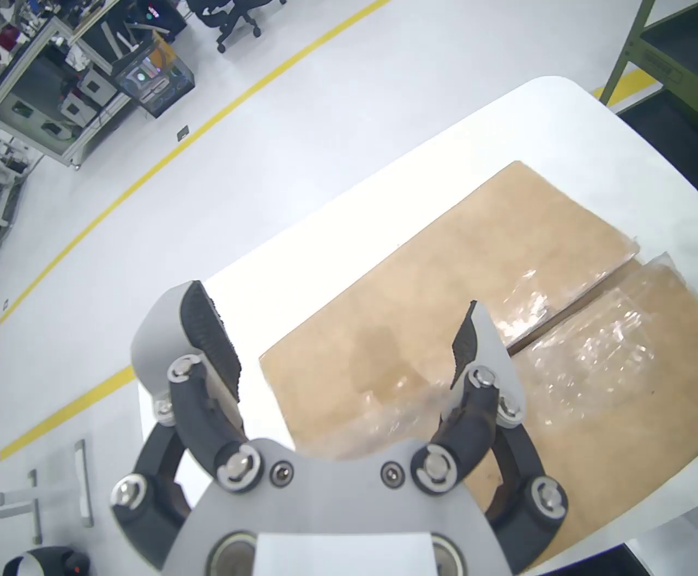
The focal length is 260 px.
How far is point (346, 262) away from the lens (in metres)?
0.446

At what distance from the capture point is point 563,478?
15.4 cm

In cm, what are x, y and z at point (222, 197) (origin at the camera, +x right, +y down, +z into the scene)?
(-70.7, -56.1, 154.8)

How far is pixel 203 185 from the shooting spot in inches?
64.96

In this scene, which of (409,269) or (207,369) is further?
(409,269)

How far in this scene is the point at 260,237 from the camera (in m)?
1.356

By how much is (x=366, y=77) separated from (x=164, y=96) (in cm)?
178.2

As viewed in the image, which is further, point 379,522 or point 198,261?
point 198,261

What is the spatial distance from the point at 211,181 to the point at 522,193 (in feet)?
5.966

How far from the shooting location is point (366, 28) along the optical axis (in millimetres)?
1525

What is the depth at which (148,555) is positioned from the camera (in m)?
0.053

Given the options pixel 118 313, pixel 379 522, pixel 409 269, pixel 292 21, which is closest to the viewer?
pixel 379 522

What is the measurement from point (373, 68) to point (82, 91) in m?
2.654

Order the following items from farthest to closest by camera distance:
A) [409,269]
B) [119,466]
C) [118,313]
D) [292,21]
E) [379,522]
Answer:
[292,21], [118,313], [119,466], [409,269], [379,522]

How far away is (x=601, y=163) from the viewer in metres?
0.337

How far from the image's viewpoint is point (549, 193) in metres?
0.204

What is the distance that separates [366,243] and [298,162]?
1172 mm

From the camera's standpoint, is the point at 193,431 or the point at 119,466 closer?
the point at 193,431

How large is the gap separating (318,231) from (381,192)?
0.429ft

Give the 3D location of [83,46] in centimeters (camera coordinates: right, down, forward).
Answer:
(-204.3, -194.4, 176.5)

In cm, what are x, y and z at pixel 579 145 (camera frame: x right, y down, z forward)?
(35.0, -21.3, 35.4)

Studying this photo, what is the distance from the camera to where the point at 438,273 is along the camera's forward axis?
222mm

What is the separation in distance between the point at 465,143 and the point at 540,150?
0.364 ft
